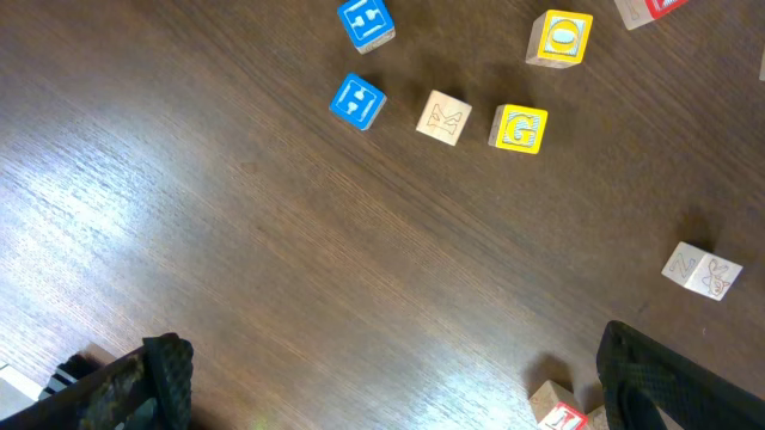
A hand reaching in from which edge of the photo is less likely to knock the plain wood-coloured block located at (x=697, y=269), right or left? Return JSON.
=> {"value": "left"}
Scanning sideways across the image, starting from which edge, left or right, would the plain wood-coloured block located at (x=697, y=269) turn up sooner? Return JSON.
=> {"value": "right"}
